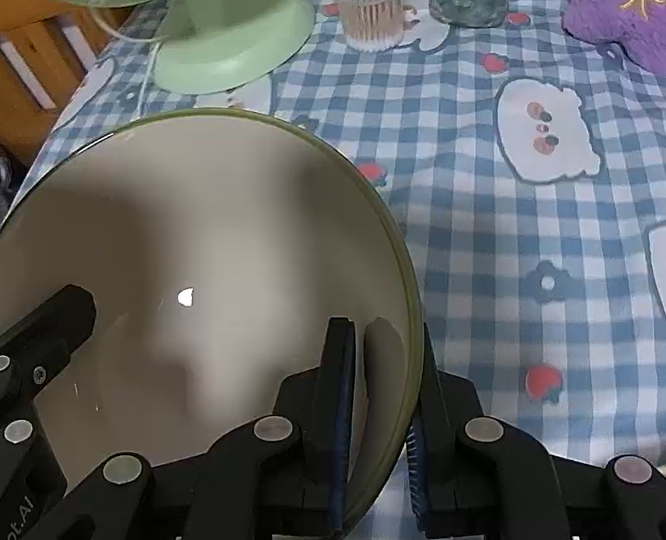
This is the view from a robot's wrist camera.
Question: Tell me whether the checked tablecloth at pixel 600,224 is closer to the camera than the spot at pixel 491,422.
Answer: nope

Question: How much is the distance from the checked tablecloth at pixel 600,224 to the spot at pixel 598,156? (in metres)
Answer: As the crow flies, the checked tablecloth at pixel 600,224 to the spot at pixel 598,156 is 0.060 metres.

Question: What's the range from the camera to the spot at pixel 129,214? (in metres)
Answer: In this image, the depth of the spot at pixel 129,214 is roughly 0.142 metres.

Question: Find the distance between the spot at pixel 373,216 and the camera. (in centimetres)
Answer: The spot at pixel 373,216 has a depth from the camera of 10.7 centimetres.

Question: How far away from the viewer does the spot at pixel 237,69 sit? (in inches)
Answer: From the viewpoint of this photo, the spot at pixel 237,69 is 15.4 inches away.

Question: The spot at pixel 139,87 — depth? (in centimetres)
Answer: Relative to the camera, the spot at pixel 139,87 sits at a depth of 42.1 centimetres.

